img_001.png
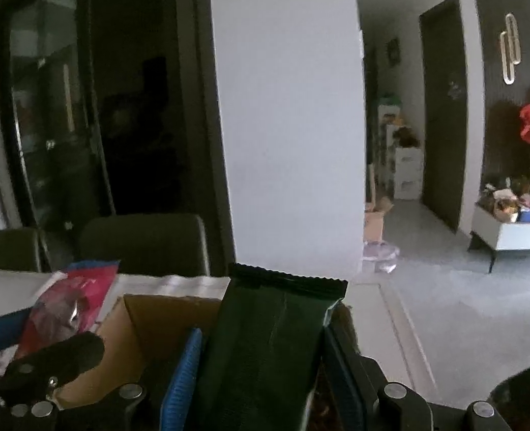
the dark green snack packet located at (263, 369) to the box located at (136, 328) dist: 26.4 centimetres.
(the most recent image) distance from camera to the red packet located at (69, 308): 13.5 centimetres.
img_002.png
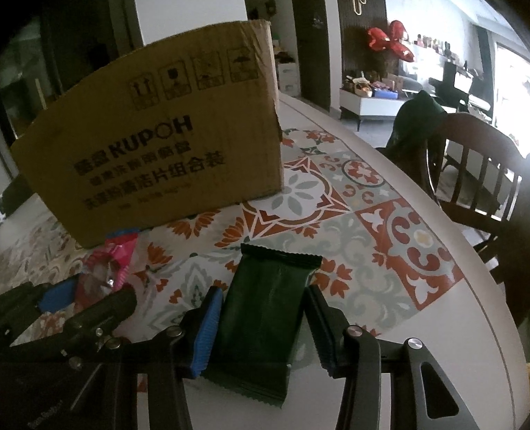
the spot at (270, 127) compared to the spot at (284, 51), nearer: The spot at (270, 127).
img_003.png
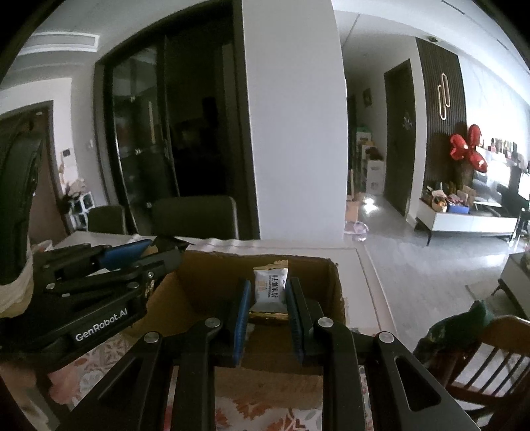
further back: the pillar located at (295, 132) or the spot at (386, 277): The spot at (386, 277).
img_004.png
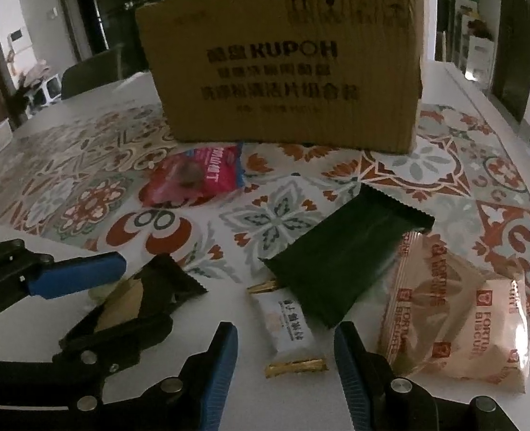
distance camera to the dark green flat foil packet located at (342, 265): 13.9 centimetres.
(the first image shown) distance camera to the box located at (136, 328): 31.2 centimetres.
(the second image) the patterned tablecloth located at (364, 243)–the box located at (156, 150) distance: 16.6 centimetres.
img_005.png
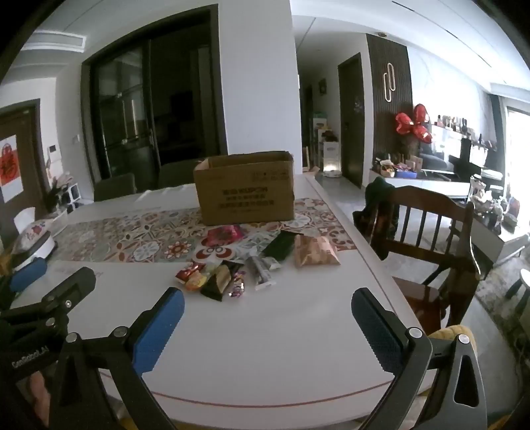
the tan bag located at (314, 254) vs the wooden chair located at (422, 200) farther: The wooden chair.
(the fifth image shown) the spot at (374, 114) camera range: 200.8 centimetres.
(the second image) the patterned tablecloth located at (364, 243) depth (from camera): 14.7 centimetres.
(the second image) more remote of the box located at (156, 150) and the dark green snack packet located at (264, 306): The box.
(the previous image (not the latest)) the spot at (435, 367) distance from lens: 8.4 centimetres.
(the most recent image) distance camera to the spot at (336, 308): 26.3 centimetres.
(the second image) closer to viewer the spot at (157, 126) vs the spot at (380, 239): The spot at (157, 126).
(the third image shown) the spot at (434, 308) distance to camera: 100.3 centimetres.
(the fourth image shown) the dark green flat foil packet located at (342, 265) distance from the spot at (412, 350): 5.7 centimetres.
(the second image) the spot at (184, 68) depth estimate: 10.0 centimetres.
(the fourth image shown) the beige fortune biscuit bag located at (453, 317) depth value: 8.5 centimetres.
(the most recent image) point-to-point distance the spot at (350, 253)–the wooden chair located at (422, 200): 34.5 centimetres.
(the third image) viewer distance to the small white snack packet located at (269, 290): 11.6 centimetres.
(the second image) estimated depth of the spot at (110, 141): 11.5 centimetres.
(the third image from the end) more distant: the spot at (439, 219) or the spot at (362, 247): The spot at (439, 219).
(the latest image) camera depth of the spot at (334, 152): 341.4 centimetres.
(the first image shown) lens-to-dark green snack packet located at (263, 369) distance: 10.1 centimetres.
